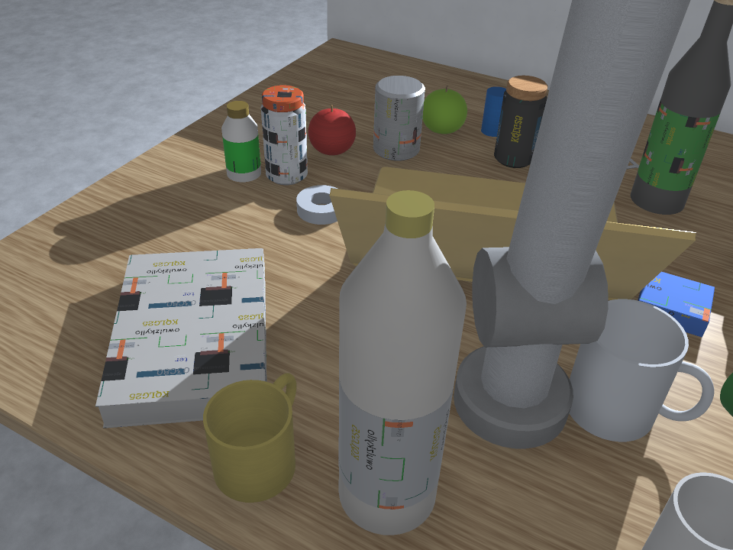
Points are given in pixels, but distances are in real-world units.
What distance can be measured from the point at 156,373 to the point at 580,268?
16.26 inches

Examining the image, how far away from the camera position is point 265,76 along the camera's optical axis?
9.210 feet

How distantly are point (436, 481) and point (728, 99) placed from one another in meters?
0.910

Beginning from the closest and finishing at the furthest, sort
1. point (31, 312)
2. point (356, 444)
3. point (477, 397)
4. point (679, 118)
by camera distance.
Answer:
point (356, 444), point (477, 397), point (31, 312), point (679, 118)

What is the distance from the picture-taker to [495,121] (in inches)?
44.54

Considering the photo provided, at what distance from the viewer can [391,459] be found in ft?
1.731

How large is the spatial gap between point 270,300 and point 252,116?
1.551 ft

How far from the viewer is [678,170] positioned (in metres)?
0.940

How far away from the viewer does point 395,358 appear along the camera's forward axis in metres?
0.458

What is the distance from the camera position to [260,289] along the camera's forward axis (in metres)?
0.788

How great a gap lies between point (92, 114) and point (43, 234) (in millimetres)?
1776

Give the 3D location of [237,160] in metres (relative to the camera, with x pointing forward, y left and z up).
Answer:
(0.998, 0.184, 0.165)

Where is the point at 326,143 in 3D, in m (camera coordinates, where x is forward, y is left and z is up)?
(1.049, 0.060, 0.197)

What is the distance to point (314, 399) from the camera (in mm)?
710

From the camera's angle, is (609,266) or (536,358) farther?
(609,266)

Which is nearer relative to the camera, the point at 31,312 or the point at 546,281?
the point at 546,281

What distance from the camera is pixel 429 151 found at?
1.105 m

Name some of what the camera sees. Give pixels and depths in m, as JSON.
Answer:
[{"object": "can", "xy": [398, 117], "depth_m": 1.029}]
